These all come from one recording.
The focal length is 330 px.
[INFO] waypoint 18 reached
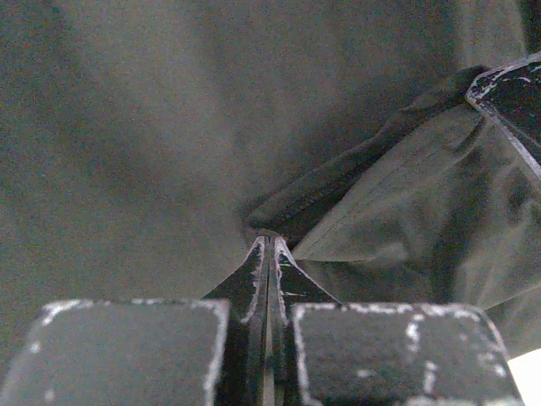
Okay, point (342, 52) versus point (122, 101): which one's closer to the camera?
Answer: point (122, 101)
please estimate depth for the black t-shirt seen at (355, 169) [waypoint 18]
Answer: ~18.1 cm
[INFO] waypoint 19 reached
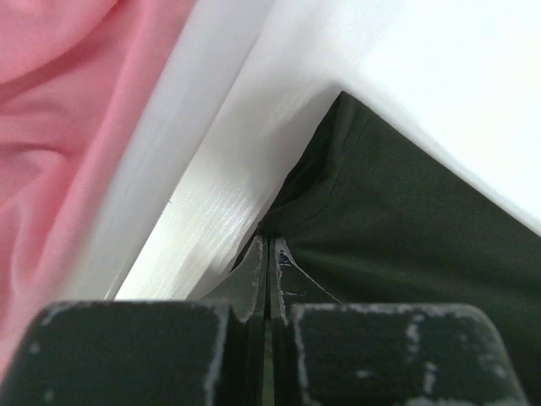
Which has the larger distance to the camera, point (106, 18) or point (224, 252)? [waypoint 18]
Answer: point (224, 252)
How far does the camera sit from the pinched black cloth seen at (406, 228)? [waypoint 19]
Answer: ~17.3 cm
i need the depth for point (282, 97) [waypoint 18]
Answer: ~15.4 cm
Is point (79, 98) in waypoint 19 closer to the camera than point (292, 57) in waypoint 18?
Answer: yes
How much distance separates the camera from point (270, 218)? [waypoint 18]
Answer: ~16.8 cm
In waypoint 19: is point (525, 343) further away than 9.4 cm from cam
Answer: yes
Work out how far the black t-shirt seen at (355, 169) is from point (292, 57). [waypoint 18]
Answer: ~6.9 cm
